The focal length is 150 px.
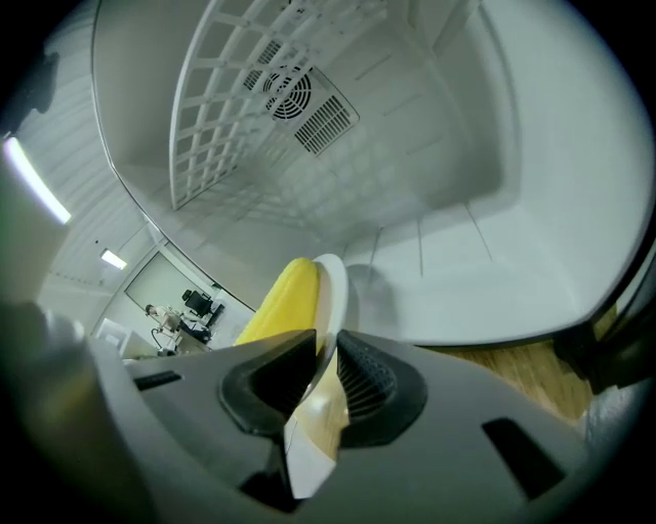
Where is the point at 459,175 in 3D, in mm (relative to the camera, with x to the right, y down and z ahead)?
(177, -110, 154)

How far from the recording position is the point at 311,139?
20.9 centimetres

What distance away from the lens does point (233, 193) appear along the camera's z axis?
0.837 feet

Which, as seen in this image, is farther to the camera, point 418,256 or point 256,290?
point 256,290

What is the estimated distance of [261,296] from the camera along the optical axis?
0.26m

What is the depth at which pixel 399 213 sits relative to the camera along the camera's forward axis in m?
0.23

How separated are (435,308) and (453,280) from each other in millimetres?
29

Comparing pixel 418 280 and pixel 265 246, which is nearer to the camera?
pixel 418 280

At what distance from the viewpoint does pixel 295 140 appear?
0.22 m

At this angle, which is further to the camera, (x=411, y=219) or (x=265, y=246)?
(x=265, y=246)

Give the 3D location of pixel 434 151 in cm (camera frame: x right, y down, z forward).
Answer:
(14.1, -13.9, 15.5)

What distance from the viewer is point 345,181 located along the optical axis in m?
0.24

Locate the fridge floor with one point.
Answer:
(482, 256)

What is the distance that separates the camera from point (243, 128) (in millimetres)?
160

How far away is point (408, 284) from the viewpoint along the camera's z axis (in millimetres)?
141

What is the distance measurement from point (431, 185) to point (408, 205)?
4.5cm

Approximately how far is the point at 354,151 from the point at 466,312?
9.38 inches

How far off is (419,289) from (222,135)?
0.28 m
